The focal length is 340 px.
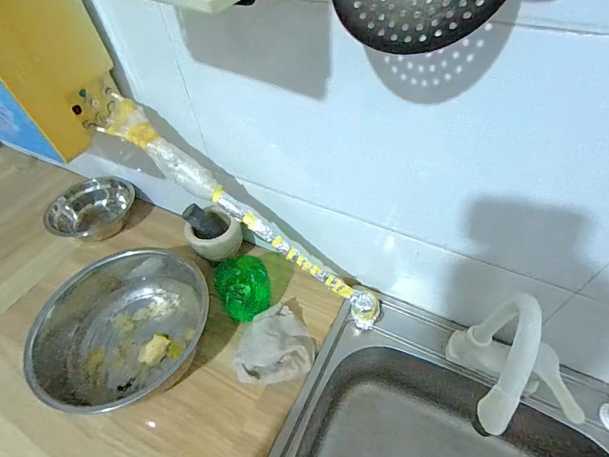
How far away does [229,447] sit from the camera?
20.87 inches

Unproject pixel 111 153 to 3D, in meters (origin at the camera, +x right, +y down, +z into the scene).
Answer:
(-0.504, -0.195, 0.897)

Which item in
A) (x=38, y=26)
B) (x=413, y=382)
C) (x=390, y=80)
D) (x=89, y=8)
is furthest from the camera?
(x=413, y=382)

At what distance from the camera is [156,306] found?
26.49 inches

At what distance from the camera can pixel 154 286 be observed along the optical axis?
0.694 meters

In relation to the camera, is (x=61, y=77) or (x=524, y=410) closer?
(x=61, y=77)

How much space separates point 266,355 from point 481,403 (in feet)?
1.103

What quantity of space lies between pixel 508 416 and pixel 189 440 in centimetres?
46.0

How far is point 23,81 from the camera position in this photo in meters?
0.447

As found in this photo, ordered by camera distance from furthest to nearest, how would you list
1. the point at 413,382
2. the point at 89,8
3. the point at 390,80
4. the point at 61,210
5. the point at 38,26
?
1. the point at 61,210
2. the point at 413,382
3. the point at 89,8
4. the point at 38,26
5. the point at 390,80

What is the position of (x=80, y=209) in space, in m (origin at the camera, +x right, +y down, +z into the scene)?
(-0.557, -0.046, 0.853)

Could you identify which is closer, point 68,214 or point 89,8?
point 89,8

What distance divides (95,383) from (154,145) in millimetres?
420

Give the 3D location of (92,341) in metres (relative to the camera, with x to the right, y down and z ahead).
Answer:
(-0.393, 0.211, 0.637)

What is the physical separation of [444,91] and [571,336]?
529 mm

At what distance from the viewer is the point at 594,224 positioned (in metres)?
0.383

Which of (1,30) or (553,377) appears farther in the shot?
(553,377)

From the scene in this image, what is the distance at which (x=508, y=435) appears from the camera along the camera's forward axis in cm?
65.0

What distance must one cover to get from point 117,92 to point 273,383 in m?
0.554

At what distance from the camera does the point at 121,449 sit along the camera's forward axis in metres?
0.538

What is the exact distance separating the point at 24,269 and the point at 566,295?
107.7 cm

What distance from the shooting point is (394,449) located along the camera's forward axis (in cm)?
66.8

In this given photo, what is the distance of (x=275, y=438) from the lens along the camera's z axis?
1.762 ft
